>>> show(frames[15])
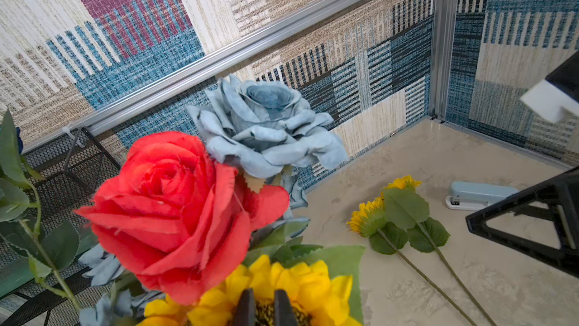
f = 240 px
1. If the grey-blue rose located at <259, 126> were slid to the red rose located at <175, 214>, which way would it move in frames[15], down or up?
down
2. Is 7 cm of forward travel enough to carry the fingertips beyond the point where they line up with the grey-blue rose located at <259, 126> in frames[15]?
Yes.
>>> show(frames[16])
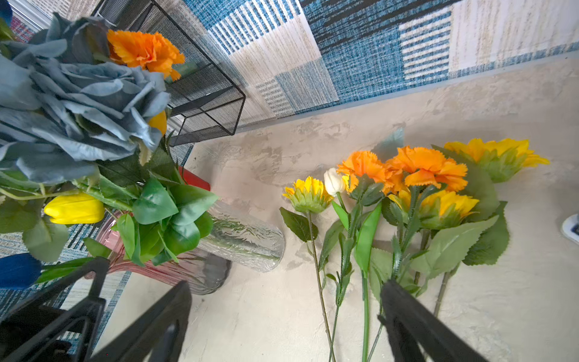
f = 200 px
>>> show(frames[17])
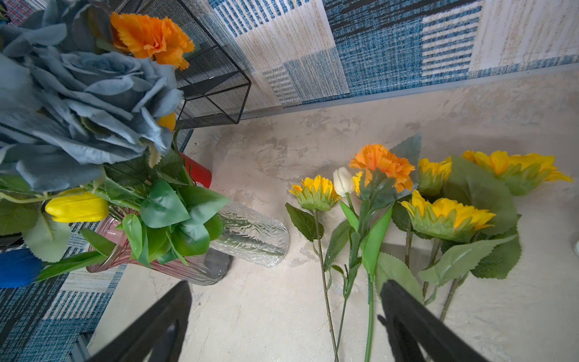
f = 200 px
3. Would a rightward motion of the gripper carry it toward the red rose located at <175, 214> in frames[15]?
No.
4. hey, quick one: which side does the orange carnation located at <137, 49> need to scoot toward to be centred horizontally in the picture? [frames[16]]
right
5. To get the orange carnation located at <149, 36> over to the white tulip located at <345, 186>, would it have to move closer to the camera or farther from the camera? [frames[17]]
farther
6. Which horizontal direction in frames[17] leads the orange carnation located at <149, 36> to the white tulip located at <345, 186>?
right
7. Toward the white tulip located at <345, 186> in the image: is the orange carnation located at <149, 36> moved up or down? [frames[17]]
down
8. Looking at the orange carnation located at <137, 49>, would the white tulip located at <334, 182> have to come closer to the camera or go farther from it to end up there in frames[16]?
closer
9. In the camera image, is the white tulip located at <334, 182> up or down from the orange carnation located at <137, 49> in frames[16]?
down
